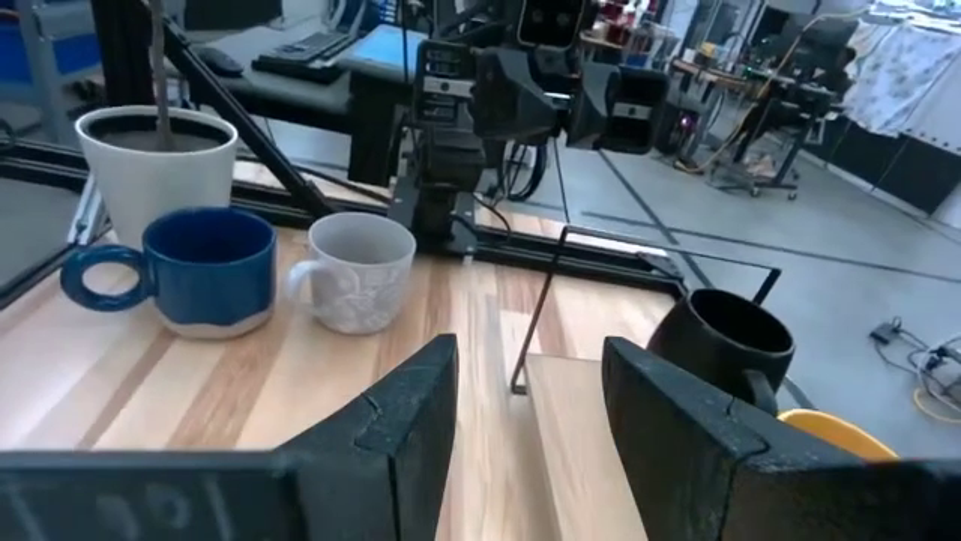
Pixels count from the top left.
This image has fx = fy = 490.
**True or false: from the camera, it is false that the blue mug is left of the dark handle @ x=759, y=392?**
false

**Which way would a fan aimed from the blue mug at the dark handle push the air, left or right as seen by the camera?**
right

**When a scanner sweeps this picture from top to bottom, does it reach the dark handle earlier than the blue mug?**
no

**Sorting the image centre and the white pot @ x=152, y=182 by x descending, which comes first, the centre or the object?**
the centre

